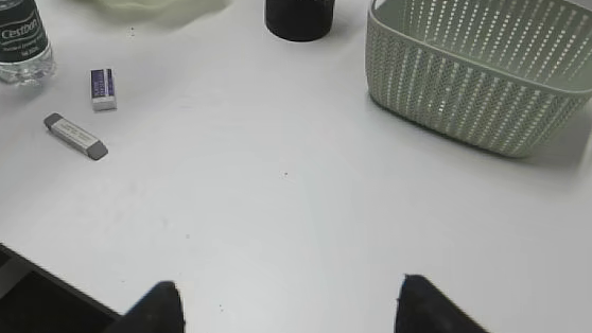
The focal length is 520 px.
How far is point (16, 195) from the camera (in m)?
0.417
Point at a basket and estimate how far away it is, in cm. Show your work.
Location: (436, 68)
Endpoints: (368, 22), (590, 96)
Size in pixels = √((590 − 368)² + (96 − 22)²) = 234 px
Real size ≈ 18.5 cm
Distance from the camera = focal length × real size ÷ size in pixels = 520 × 18.5 ÷ 234 = 41.1 cm
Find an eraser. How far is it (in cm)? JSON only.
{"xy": [103, 100], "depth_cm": 47.9}
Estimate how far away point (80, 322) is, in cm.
108.2
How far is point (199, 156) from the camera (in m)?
0.455
